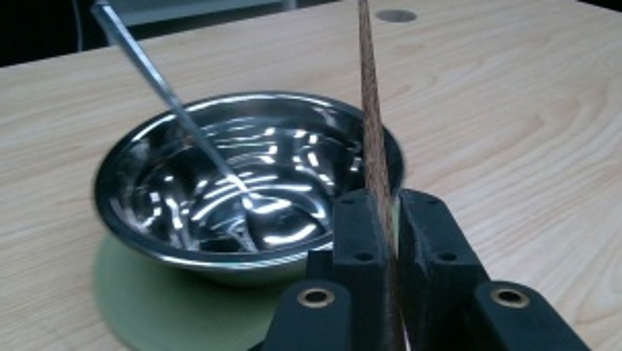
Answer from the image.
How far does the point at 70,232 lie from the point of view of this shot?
0.246 metres
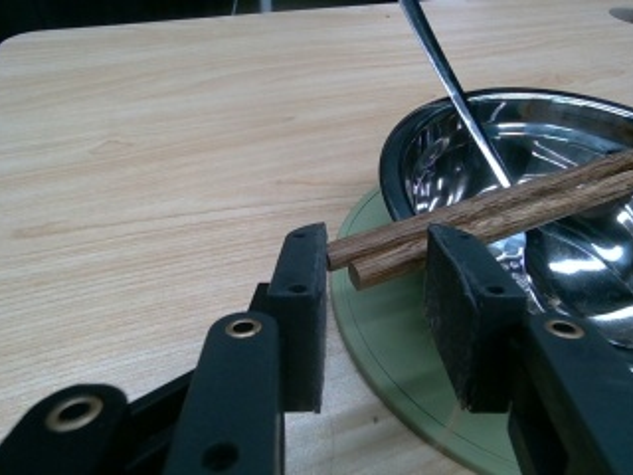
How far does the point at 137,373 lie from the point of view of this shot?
0.146 metres
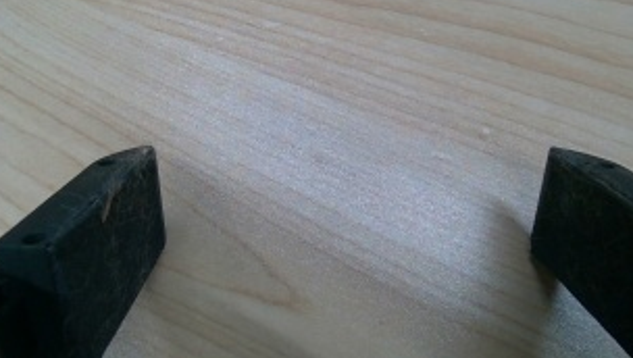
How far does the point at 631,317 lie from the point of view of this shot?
0.068 metres
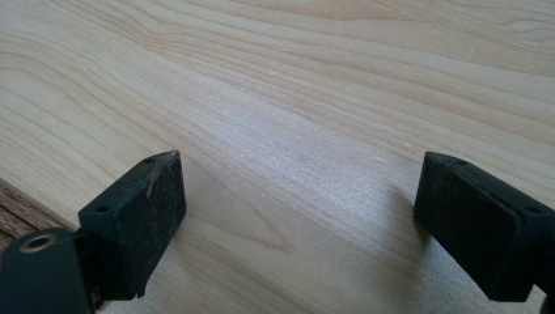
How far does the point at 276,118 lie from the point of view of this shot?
0.119 metres
